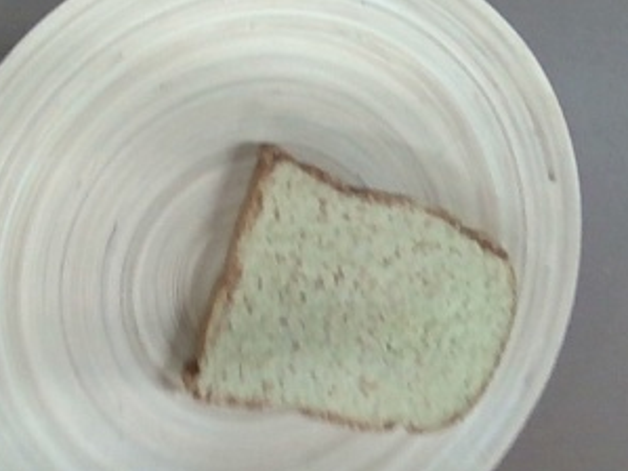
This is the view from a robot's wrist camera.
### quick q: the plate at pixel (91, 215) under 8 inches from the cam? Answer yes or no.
No

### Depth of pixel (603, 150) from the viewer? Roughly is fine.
18 inches

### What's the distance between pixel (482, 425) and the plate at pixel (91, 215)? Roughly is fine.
9 inches

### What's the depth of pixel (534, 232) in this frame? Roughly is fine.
16 inches

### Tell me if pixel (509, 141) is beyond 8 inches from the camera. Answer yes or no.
Yes

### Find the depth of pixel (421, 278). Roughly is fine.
15 inches

